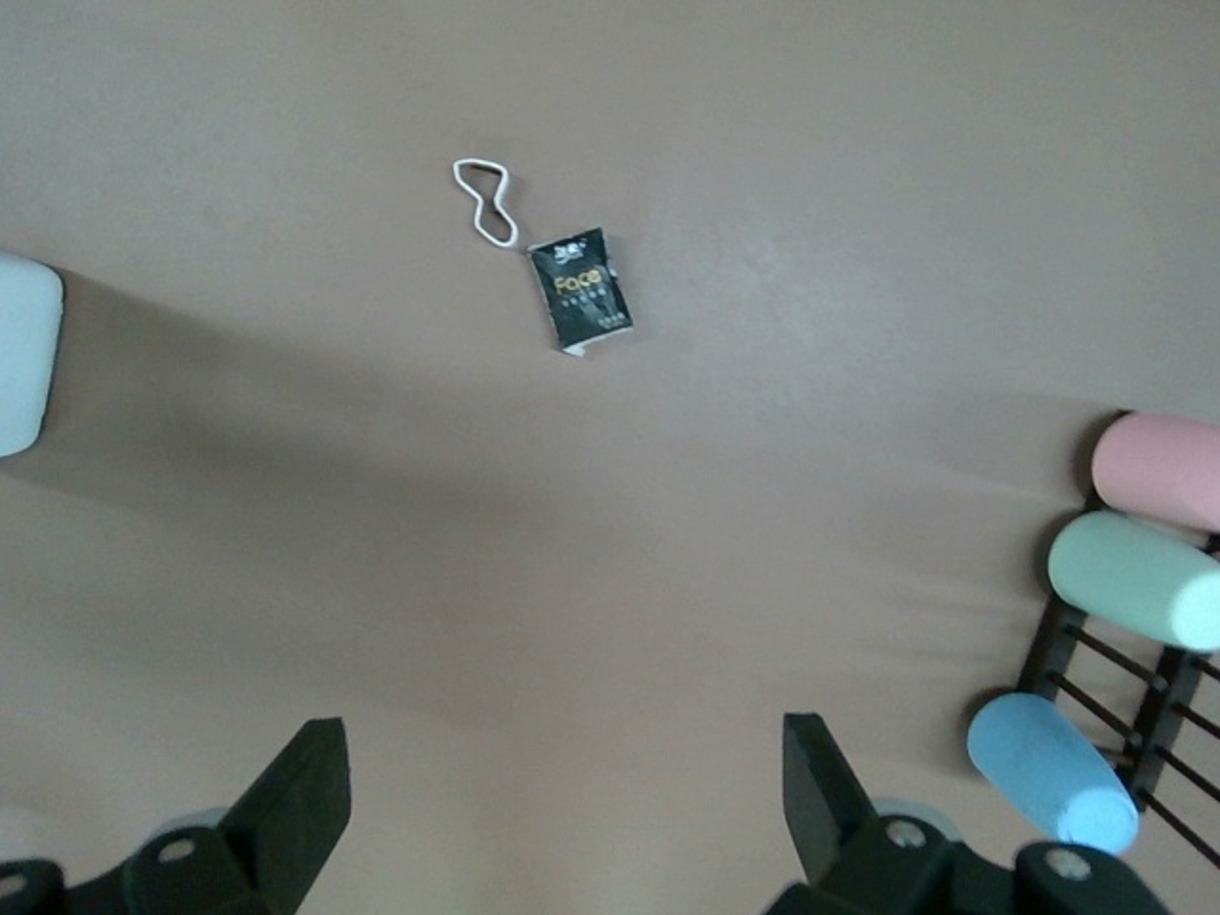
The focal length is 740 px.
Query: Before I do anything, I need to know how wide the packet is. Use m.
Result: 0.052 meters
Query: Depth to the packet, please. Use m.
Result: 0.509 meters
